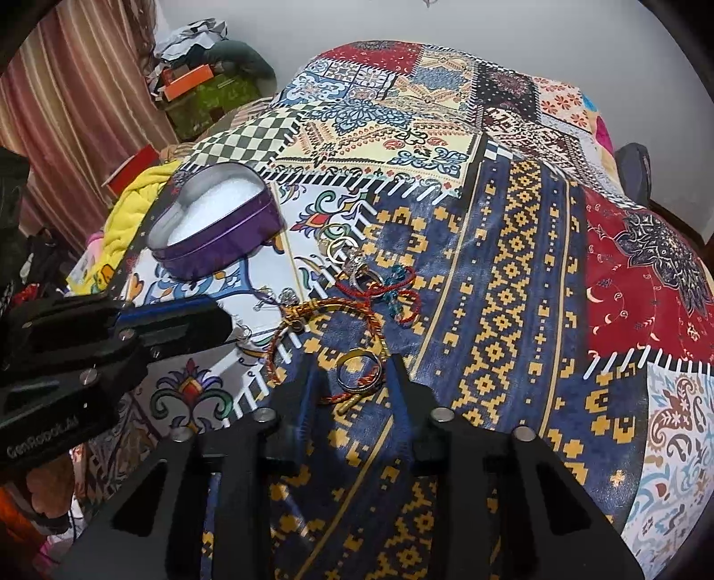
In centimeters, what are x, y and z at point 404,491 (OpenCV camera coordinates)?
(2.4, 8.4, 9.5)

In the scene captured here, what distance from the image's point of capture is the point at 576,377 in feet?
0.31

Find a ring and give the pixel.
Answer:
(358, 370)

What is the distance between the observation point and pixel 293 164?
217 millimetres

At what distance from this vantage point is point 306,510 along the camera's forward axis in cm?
9.0

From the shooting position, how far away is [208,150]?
24.9 centimetres

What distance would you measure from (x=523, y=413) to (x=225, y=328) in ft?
0.47

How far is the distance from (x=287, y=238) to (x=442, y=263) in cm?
10.2

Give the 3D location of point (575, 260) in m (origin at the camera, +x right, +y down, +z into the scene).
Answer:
(0.145, -0.022, 0.130)

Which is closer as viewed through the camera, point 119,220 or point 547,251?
point 547,251

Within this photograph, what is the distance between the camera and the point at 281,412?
0.261 ft

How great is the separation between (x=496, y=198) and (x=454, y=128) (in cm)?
10.3

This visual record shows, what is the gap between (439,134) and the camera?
198mm

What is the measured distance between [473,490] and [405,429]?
32 millimetres

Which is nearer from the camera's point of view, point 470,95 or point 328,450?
point 328,450

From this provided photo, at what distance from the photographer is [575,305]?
11.9cm

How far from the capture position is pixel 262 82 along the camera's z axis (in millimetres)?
1284

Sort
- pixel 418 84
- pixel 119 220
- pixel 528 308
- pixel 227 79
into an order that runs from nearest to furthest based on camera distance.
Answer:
pixel 528 308
pixel 119 220
pixel 418 84
pixel 227 79
